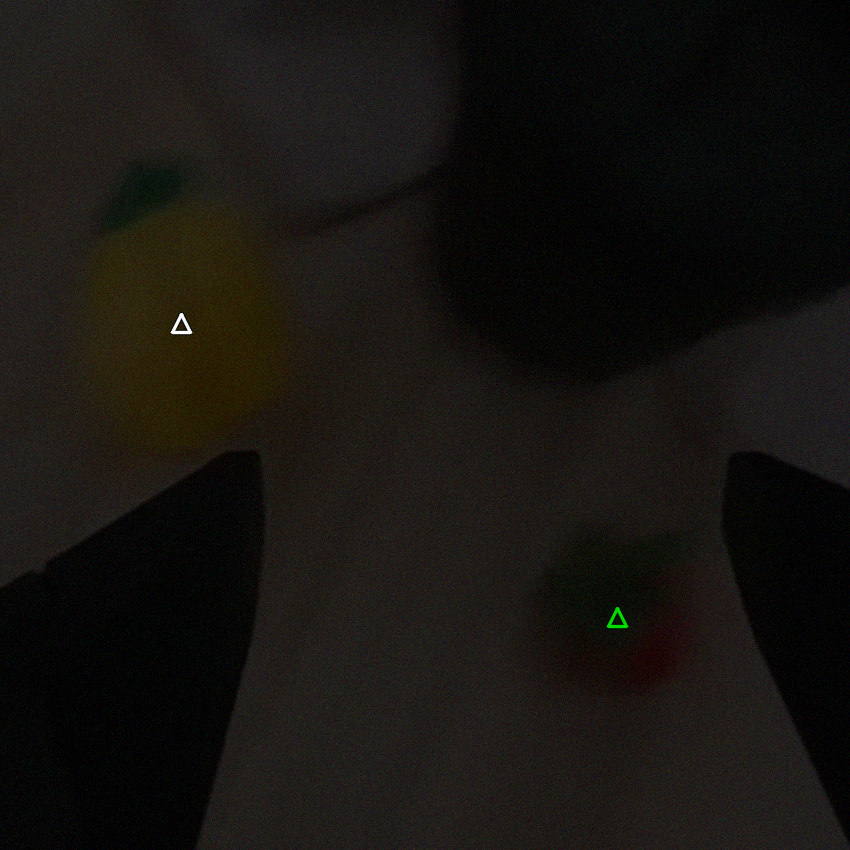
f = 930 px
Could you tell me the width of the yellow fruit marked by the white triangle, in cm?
approximately 4.3 centimetres
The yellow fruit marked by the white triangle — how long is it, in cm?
approximately 7.2 centimetres
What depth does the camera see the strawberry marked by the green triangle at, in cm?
approximately 20.7 centimetres
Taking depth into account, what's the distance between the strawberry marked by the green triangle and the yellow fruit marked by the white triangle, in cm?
approximately 11.6 centimetres
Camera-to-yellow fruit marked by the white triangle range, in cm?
approximately 19.3 centimetres
